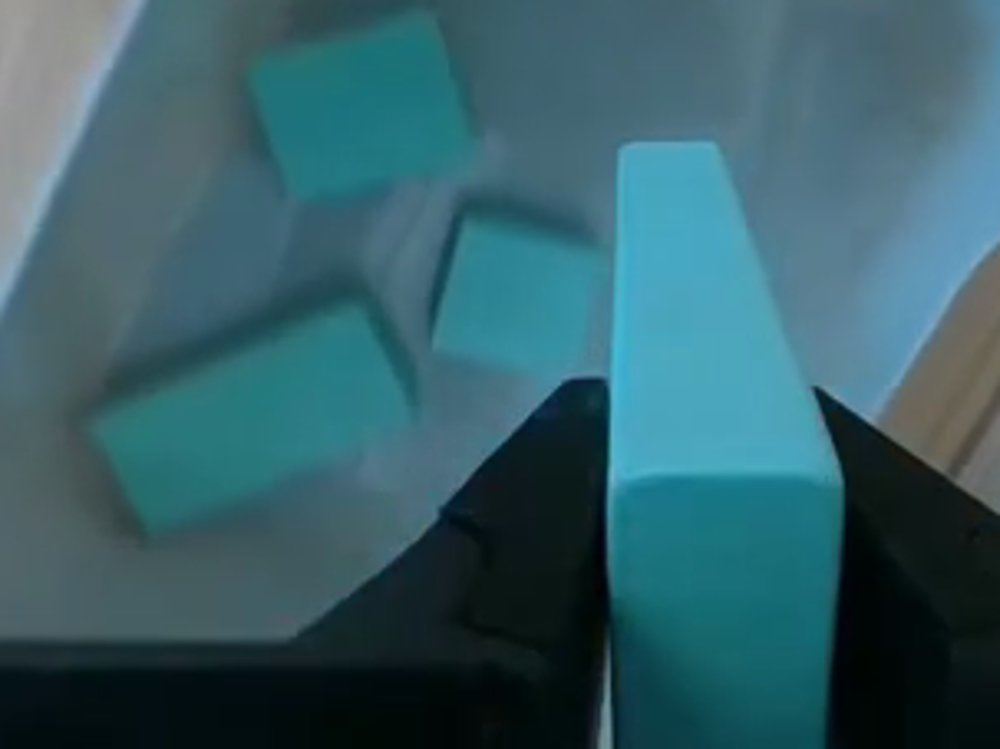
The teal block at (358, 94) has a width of 3.7 centimeters.
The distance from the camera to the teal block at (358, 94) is 20.4 centimeters.
